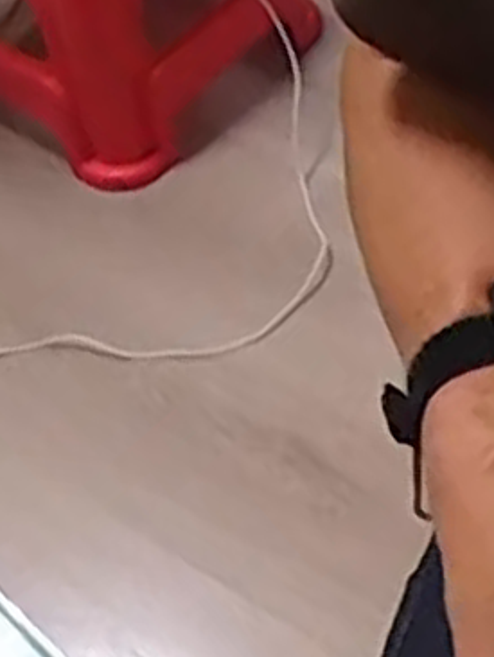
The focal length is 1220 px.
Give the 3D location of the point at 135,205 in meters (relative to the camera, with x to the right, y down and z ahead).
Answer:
(-0.101, -0.111, 1.132)

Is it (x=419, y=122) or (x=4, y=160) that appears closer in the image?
(x=419, y=122)

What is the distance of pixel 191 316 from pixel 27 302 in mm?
149

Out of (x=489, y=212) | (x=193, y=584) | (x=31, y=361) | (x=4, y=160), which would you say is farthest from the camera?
(x=4, y=160)

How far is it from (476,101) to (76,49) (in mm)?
716

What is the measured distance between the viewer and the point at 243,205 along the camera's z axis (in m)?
1.101

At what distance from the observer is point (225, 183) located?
1122 millimetres

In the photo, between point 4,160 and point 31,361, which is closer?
point 31,361

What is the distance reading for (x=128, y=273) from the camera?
1.080m

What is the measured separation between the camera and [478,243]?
374 mm

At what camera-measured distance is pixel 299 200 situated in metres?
1.083

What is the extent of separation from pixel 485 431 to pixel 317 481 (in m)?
0.608

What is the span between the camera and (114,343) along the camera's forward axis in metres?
1.039

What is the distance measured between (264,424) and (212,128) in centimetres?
32.5

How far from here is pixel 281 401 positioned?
0.975 metres

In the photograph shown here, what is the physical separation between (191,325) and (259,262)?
0.084 meters

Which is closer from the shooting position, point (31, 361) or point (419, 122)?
point (419, 122)

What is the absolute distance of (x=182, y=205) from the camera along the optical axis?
1.122 m

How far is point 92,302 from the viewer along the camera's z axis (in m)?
1.068

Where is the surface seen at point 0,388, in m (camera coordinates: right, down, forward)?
(-0.205, 0.051, 1.023)

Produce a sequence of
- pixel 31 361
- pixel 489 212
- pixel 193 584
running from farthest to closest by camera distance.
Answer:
pixel 31 361, pixel 193 584, pixel 489 212

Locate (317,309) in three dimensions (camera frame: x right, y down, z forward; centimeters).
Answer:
(5.9, -1.5, 102.7)

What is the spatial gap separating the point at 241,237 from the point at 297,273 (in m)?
0.065
